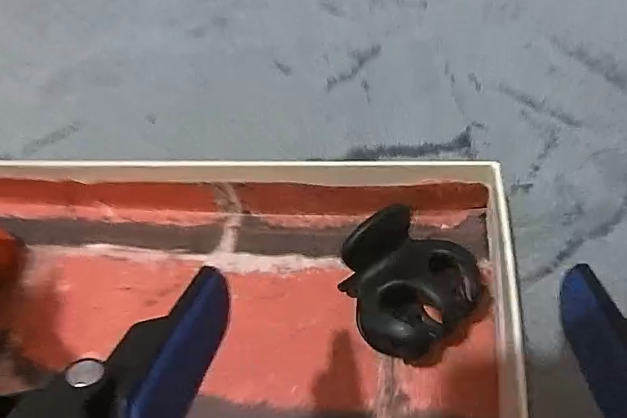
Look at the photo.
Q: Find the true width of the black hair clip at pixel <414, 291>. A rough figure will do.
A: 5 cm
